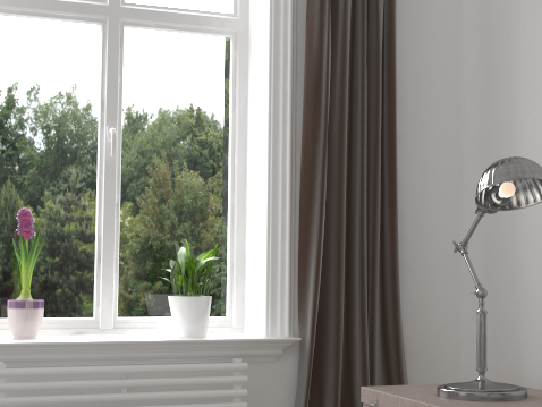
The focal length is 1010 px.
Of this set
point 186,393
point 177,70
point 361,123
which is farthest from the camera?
point 177,70

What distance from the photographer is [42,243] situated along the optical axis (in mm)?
3749

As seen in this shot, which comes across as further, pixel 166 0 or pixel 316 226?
pixel 166 0

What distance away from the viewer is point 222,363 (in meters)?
3.67

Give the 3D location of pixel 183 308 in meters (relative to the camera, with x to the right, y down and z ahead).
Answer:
(-0.33, 0.40, 3.82)

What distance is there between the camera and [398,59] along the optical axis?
4085 mm

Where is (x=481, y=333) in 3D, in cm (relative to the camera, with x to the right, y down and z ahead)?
(63, 39, 300)

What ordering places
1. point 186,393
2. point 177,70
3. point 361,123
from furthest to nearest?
point 177,70 > point 361,123 > point 186,393

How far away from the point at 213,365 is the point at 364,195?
0.86 metres

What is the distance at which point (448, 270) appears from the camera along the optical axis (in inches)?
161

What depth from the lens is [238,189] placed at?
13.7 feet

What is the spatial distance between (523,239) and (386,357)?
71 cm

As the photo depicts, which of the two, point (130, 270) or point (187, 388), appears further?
point (130, 270)

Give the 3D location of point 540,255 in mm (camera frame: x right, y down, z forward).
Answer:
(966, 187, 3557)

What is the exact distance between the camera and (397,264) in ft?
12.8

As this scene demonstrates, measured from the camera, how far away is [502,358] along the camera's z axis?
378 centimetres

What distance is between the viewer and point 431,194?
13.4 feet

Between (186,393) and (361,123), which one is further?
(361,123)

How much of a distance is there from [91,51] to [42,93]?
0.85 feet

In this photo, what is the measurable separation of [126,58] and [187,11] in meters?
0.32

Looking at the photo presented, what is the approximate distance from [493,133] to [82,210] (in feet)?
5.39

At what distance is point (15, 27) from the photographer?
397 cm

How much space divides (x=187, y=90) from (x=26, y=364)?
130 centimetres
